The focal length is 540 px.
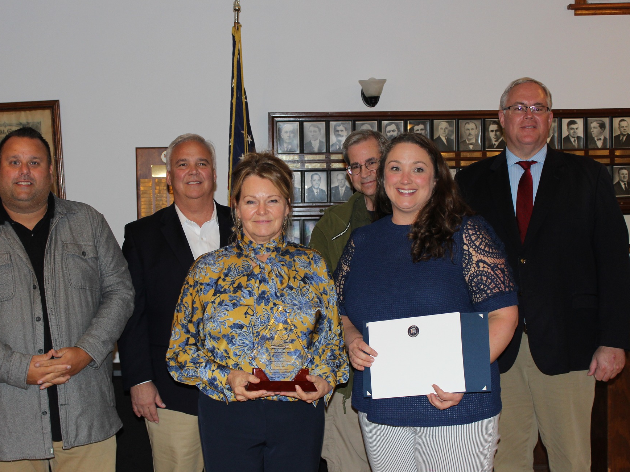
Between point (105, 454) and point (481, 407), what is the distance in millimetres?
1542

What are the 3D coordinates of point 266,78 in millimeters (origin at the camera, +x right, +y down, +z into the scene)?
(-328, -1068, 3682)

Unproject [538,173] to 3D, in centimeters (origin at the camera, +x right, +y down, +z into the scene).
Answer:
(97, -27, 239)

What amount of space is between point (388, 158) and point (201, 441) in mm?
1233

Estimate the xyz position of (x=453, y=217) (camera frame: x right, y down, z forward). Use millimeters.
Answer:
(446, -60, 1769)

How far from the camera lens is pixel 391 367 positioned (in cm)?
168

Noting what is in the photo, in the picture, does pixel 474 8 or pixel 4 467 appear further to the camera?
pixel 474 8

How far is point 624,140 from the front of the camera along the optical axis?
12.2 ft

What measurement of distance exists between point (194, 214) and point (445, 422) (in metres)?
1.39

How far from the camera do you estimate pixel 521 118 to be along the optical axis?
7.78ft

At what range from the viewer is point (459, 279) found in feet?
5.69

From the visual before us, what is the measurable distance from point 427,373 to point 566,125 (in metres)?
2.73

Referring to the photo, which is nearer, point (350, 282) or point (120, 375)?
point (350, 282)

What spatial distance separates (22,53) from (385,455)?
3467 mm

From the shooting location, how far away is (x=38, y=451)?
203 centimetres

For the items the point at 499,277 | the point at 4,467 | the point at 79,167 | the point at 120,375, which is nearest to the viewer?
the point at 499,277

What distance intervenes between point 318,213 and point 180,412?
5.88ft

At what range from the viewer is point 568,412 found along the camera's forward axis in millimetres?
2256

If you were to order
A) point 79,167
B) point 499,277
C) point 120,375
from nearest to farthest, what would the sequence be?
point 499,277, point 120,375, point 79,167

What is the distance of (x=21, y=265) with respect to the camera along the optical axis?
81.6 inches

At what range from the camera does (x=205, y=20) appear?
3.66 meters

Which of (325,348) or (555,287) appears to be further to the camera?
(555,287)

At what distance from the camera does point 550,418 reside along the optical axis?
90.4 inches
